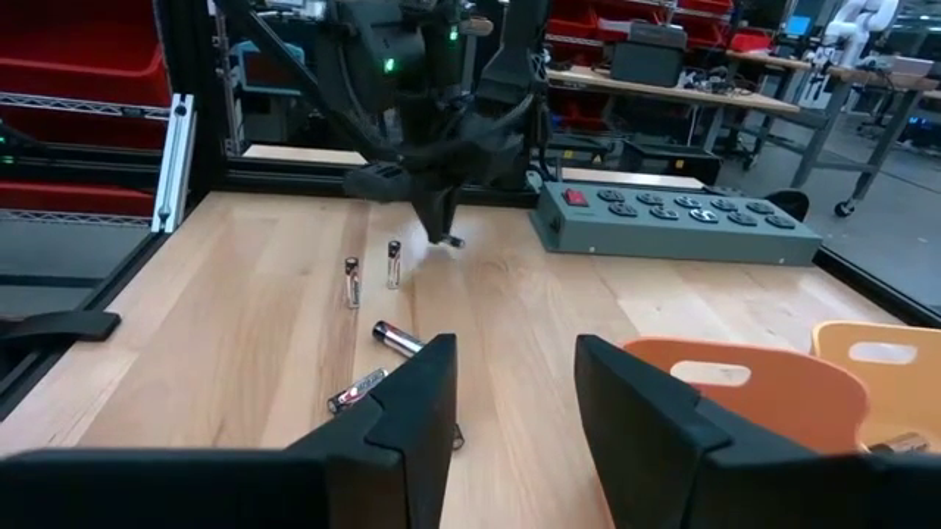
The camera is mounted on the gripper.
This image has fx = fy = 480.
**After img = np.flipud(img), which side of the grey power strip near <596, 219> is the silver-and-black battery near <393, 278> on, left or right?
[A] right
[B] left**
B

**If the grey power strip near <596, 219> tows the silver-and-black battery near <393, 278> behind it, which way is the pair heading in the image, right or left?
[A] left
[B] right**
B

